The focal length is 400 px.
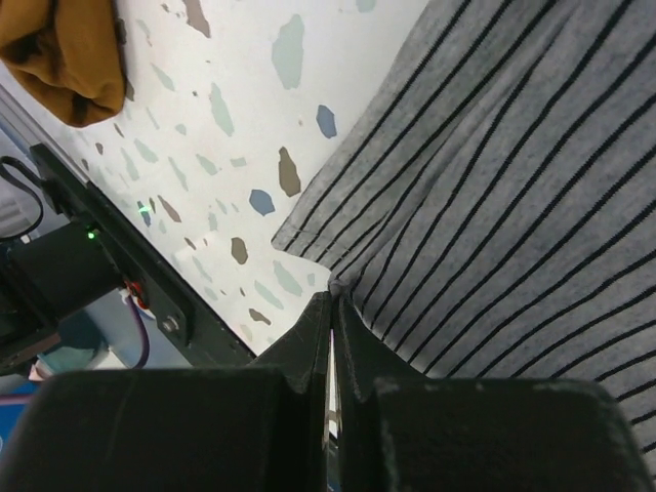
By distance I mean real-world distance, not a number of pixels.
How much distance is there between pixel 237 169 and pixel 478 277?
104mm

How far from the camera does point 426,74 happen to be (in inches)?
3.62

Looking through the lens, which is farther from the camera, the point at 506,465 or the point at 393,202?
the point at 393,202

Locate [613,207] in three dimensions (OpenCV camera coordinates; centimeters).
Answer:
(5.6, -0.9, 8.0)

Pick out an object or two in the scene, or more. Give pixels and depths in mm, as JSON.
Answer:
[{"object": "underwear", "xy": [513, 185], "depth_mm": 91}]

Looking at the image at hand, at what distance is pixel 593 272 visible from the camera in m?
0.089

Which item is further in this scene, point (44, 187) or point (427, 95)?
point (44, 187)

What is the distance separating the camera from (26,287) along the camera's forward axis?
27.8cm

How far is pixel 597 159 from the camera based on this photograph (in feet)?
0.256

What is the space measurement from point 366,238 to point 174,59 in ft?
0.333

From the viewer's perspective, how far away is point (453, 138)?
97 millimetres

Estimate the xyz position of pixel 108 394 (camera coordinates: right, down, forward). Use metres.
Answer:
(-0.019, 0.012, 0.033)

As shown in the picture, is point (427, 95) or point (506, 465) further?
point (427, 95)

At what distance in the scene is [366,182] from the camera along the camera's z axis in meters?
0.120

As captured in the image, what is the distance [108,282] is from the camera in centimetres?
31.4

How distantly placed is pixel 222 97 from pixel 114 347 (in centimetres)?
68.4

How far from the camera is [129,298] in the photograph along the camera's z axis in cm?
41.0

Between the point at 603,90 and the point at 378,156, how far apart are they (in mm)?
55
